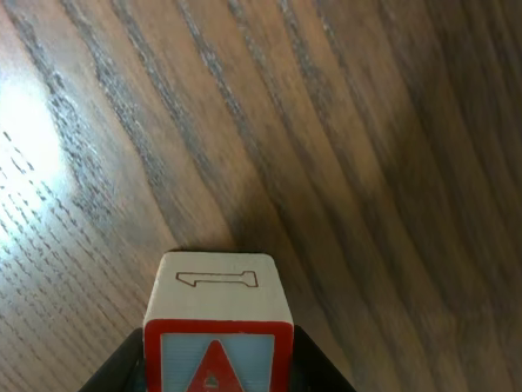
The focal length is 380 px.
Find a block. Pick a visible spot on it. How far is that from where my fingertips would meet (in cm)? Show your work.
Where the fingertips would meet: pixel (209, 347), depth: about 9.5 cm
Block: pixel (216, 324), depth: about 7.6 cm
Ahead = object depth - fingertip depth = 7.6 - 9.5 = -1.9 cm
Right of the fingertips: about 0.2 cm
Down from the fingertips: about -1.2 cm
Distance = sqrt(ahead^2 + right^2 + down^2) = sqrt((-1.9)^2 + 0.2^2 + (-1.2)^2) = 2.3 cm
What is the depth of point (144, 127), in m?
0.092
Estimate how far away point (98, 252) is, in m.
0.102
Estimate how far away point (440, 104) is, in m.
0.092
